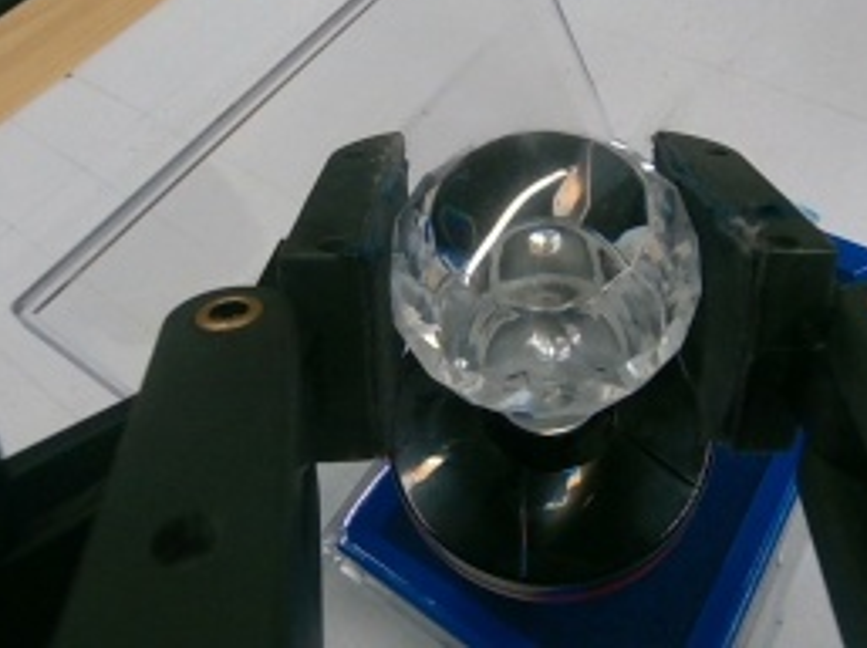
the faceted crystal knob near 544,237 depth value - 9.0 cm.
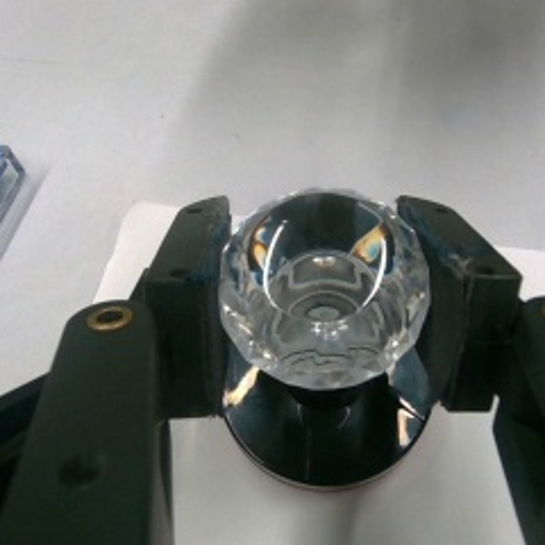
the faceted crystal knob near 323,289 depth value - 8.6 cm.
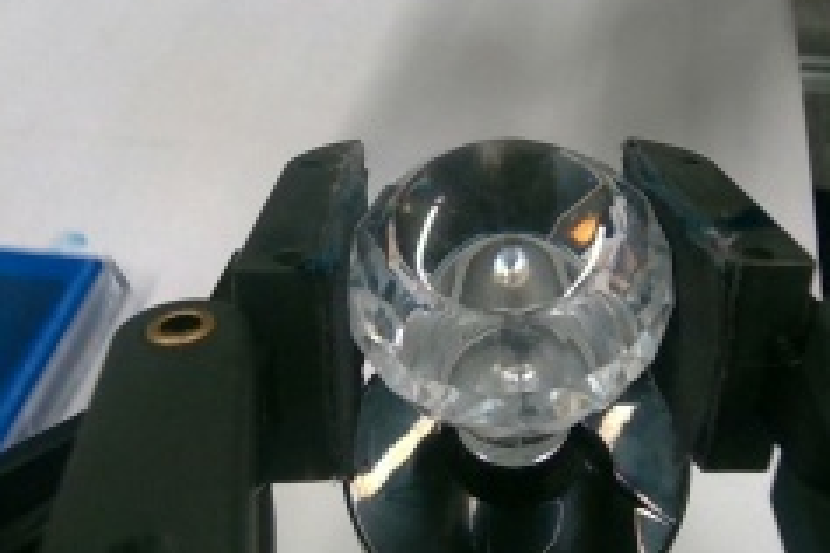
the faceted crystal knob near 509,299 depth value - 8.6 cm.
